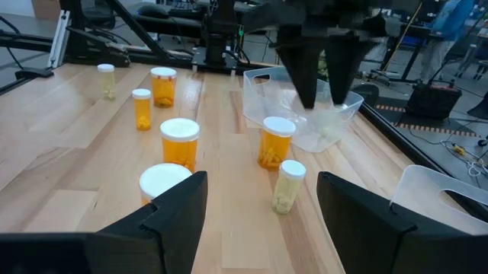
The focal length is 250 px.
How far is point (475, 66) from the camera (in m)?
3.477
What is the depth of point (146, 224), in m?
0.061
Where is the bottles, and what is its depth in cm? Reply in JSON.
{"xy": [276, 142], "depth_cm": 33.9}
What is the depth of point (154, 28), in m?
0.996
